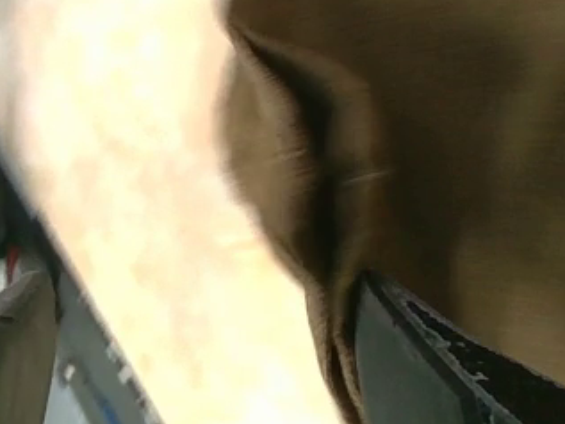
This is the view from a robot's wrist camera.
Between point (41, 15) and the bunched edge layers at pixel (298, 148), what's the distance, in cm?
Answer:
27.0cm
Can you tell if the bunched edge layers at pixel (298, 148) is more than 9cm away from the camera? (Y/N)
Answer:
Y
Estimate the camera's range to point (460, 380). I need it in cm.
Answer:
9.5cm
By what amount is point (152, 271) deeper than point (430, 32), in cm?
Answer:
19.7cm
